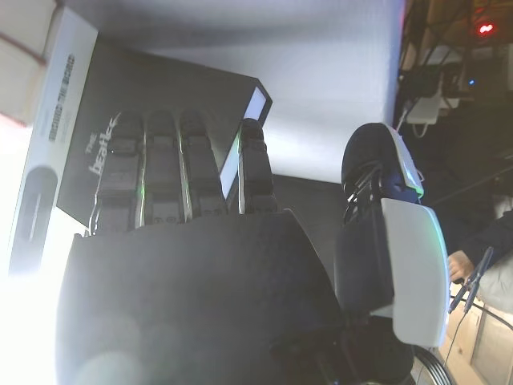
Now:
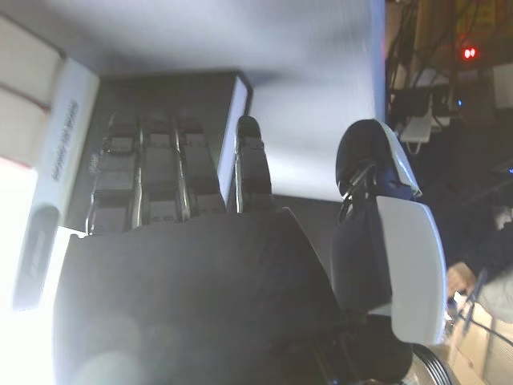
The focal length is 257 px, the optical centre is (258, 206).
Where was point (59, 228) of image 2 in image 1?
[56, 191]
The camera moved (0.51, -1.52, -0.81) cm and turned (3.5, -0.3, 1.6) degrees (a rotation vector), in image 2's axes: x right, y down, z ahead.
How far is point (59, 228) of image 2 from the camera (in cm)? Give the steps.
In image 1: (56, 191)
Lens distortion: too large to triangulate
Estimated depth ≈ 22.9 cm
